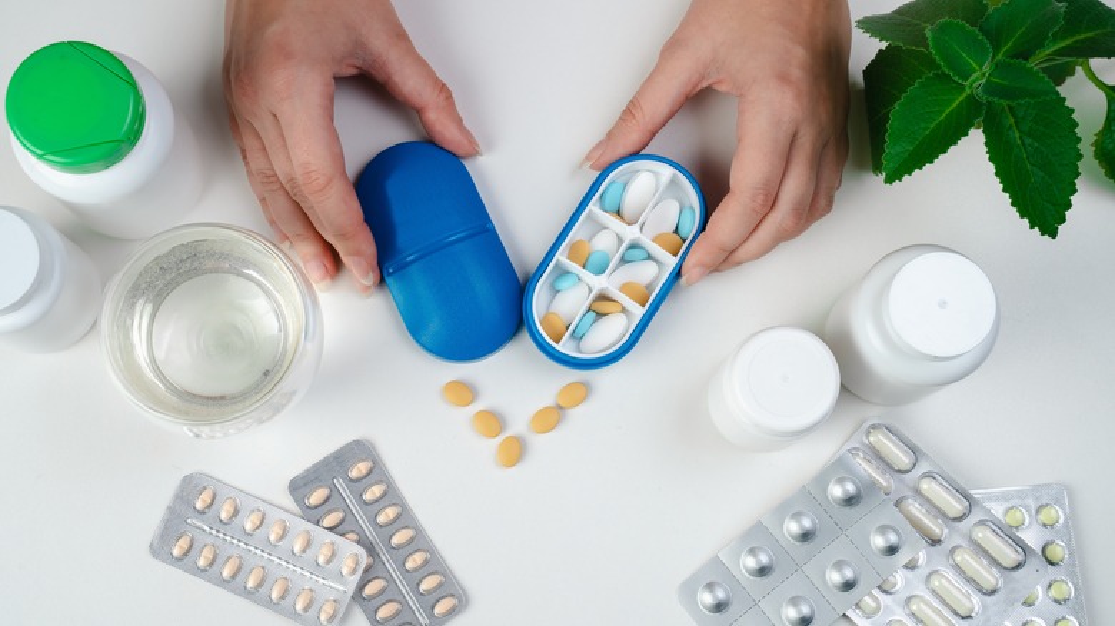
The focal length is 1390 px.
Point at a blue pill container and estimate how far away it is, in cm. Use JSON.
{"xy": [629, 255], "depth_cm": 54.1}
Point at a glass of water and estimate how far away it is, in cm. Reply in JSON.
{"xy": [212, 329], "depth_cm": 52.6}
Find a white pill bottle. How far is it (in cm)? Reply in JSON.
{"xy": [914, 325], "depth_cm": 49.4}
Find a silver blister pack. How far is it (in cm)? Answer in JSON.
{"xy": [804, 555], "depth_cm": 52.3}
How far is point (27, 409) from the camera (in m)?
0.53
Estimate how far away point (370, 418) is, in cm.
53.6
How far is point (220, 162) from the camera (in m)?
0.55
